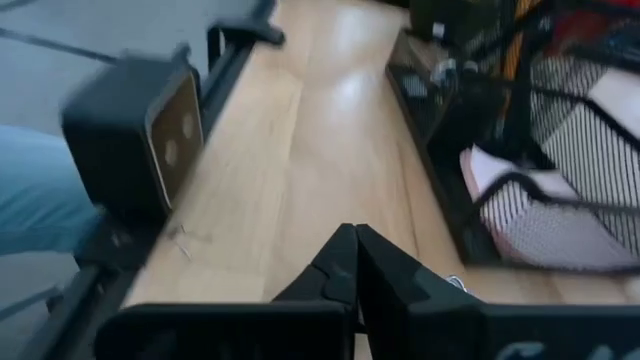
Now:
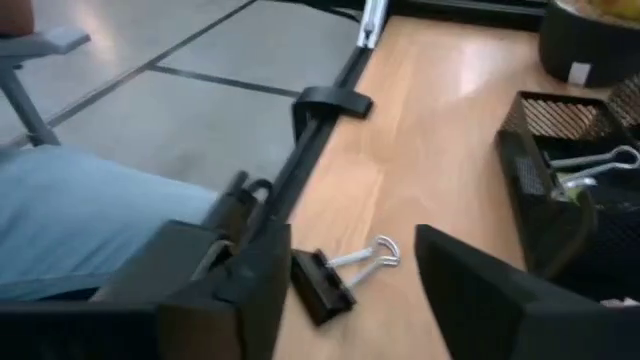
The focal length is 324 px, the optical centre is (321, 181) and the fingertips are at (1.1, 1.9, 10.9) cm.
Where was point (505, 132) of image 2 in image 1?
[393, 62]
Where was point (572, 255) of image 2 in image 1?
[444, 115]
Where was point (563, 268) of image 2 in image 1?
[439, 129]
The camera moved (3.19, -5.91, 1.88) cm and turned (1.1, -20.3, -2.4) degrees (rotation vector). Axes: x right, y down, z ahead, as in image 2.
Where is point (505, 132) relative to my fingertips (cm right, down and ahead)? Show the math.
In image 1: (393, 62)
Lens distortion: small
With the camera's turn undone = (393, 62) rotated by (-1.1, 20.3, 2.4) degrees = (535, 56)
Disparity in y = 56 - 132 = -76 px
Pixels from centre = 56 - 181 = -125 px
Depth = (focal length * move down - pixels from centre * move ahead) / disparity = (324 * (-5.91) - (-125) * 1.88) / (-76) = (-1914.84 - (-235)) / (-76) = -1679.84 / (-76) = 22.1 cm
Right of the camera: about 12.7 cm
Down from the camera: about -3.4 cm
Offset = (right, down, depth) - fingertips = (12.7, -3.4, 22.1) - (1.1, 1.9, 10.9) = (11.6, -5.3, 11.2) cm
Is that point where the fingertips would close? no
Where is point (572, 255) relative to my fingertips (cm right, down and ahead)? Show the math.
In image 1: (444, 115)
Lens distortion: small
With the camera's turn undone = (444, 115) rotated by (-1.1, 20.3, 2.4) degrees = (606, 116)
Disparity in y = 116 - 255 = -139 px
Pixels from centre = 116 - 181 = -65 px
Depth = (focal length * move down - pixels from centre * move ahead) / disparity = (324 * (-5.91) - (-65) * 1.88) / (-139) = (-1914.84 - (-122.2)) / (-139) = -1792.64 / (-139) = 12.9 cm
Right of the camera = (x - centre x) * depth / focal length = (572 - 321) * 12.9 / 324 = 10.0 cm
Down from the camera = (y - centre y) * depth / focal length = (255 - 181) * 12.9 / 324 = 2.9 cm
Offset = (right, down, depth) - fingertips = (10.0, 2.9, 12.9) - (1.1, 1.9, 10.9) = (8.9, 1.0, 2.0) cm
Is that point where the fingertips would close? no
